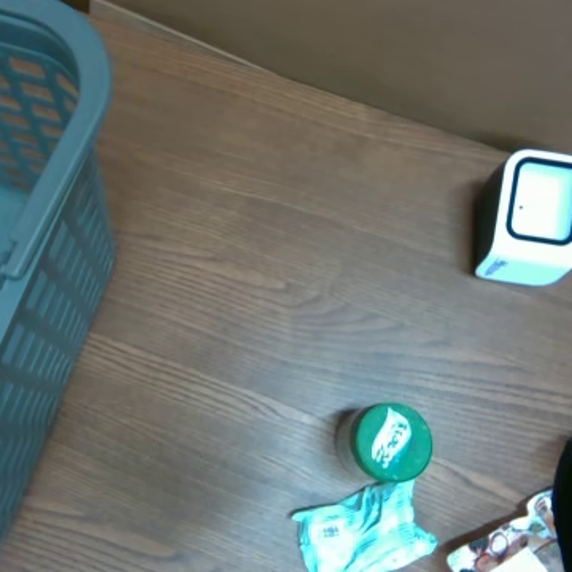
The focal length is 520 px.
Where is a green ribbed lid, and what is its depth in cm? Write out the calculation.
Location: (390, 434)
Edges: (351, 441), (431, 441)
Span in pixels = 431 - 351 = 80 px
Physical span ≈ 6.8 cm
Distance from the camera = focal length × physical span / span in pixels = 520 × 6.8 / 80 = 44.2 cm
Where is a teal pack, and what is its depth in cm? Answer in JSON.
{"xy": [363, 534], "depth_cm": 46.7}
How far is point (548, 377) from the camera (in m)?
0.543
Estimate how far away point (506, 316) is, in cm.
56.1
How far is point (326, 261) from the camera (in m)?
0.571
